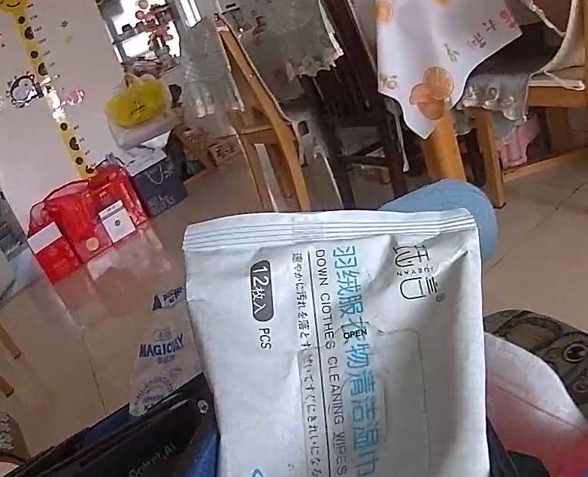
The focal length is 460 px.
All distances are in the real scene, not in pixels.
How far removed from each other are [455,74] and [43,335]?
2.108m

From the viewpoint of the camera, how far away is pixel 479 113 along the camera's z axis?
1308 millimetres

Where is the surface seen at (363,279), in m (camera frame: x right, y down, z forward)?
(0.016, 0.009, 0.104)

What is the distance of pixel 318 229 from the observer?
10.8 centimetres

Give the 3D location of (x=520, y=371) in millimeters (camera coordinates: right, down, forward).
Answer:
(152, 87, 273)

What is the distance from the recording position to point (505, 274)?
112.8 centimetres

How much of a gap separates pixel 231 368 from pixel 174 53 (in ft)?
13.680

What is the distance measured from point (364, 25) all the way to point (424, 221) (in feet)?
3.961

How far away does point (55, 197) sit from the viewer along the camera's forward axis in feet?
8.541

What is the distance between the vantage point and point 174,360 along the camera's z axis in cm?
20.6

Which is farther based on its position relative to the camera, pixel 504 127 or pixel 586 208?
pixel 504 127

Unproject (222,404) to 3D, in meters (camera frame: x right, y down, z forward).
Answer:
(-0.017, 0.037, 0.099)

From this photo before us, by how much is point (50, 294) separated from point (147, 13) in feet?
8.548

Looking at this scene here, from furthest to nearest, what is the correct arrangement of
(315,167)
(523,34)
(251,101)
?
1. (315,167)
2. (251,101)
3. (523,34)

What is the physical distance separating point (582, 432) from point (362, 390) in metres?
0.226

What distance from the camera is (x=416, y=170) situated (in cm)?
147.3

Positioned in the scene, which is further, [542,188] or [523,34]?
[542,188]

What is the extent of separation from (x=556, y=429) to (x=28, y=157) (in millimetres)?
3311

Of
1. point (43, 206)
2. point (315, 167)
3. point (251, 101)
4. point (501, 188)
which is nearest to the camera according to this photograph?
point (501, 188)

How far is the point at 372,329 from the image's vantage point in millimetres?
100

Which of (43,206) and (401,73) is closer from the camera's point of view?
(401,73)

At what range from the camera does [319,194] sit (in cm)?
193.2

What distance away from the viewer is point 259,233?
0.108m
